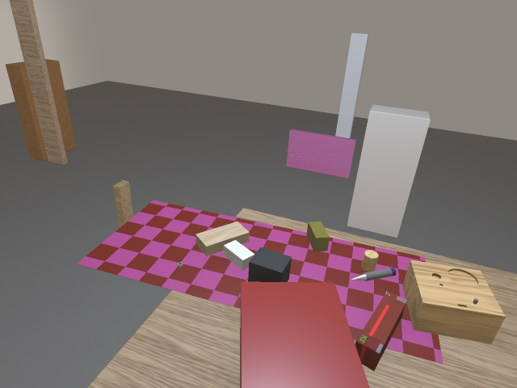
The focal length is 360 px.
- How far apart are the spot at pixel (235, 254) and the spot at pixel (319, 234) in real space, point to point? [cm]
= 18.9
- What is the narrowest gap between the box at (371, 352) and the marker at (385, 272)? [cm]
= 6.4
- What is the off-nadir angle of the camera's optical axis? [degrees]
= 62
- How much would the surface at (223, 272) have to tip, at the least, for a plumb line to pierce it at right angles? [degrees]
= 0
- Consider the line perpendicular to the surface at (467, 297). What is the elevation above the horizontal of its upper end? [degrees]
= 90
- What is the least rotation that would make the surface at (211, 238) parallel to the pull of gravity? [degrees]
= 90
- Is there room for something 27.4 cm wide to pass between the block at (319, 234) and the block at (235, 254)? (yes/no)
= No.
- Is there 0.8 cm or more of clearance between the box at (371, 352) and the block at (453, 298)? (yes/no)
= Yes.
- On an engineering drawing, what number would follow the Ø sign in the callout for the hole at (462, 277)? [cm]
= 4.9
